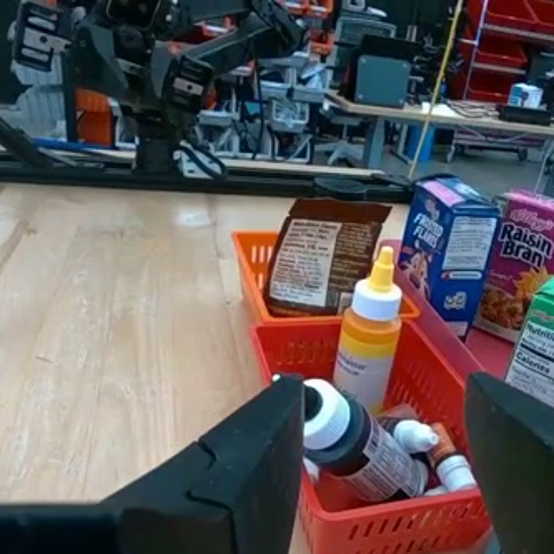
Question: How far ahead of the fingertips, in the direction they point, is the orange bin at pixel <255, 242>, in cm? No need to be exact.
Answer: 36

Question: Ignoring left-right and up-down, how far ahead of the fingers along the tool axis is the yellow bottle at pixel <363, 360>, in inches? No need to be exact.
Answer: 7

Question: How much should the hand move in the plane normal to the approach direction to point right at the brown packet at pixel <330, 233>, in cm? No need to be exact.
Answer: 1 to the left, then 3 down

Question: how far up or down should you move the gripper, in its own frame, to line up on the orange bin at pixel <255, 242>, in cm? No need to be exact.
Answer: 6 down

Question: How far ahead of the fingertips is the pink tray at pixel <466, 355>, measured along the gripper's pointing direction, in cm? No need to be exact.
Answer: 19

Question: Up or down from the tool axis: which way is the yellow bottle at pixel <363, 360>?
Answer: down

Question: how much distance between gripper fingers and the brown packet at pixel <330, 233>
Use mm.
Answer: 267

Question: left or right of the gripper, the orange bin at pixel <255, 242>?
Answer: left

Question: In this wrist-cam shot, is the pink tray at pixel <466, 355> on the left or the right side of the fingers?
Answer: right

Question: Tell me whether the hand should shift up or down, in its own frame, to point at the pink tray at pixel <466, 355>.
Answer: down

